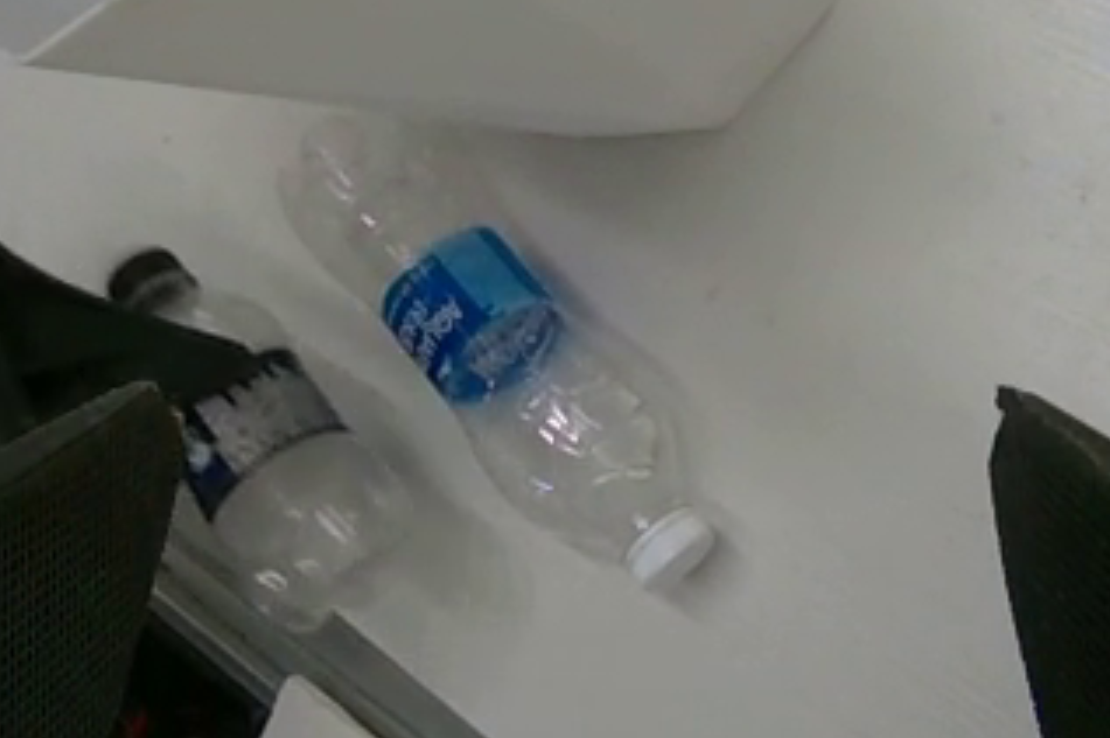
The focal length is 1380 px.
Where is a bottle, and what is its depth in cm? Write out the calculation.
Pixel: (383, 204)
Opposite edges: (446, 393), (558, 304)
Apparent size = √((558 - 446)² + (393 - 304)²) = 143 px
True size ≈ 5.4 cm
Distance = focal length × true size / apparent size = 1380 × 5.4 / 143 = 52.1 cm
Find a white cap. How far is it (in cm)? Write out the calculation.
Pixel: (674, 547)
Opposite edges: (639, 582), (703, 518)
Apparent size = √((703 - 639)² + (582 - 518)²) = 91 px
True size ≈ 3.1 cm
Distance = focal length × true size / apparent size = 1380 × 3.1 / 91 = 47.0 cm
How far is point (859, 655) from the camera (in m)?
0.481
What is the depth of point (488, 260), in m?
0.517
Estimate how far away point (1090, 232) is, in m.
0.459
